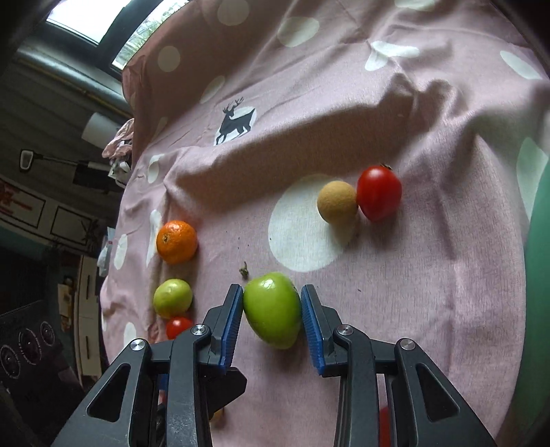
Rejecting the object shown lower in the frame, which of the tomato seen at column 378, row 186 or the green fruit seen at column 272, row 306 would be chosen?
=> the tomato
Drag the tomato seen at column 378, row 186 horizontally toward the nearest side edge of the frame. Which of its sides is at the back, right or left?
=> left
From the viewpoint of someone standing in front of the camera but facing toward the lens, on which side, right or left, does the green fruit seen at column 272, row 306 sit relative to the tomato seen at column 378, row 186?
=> right
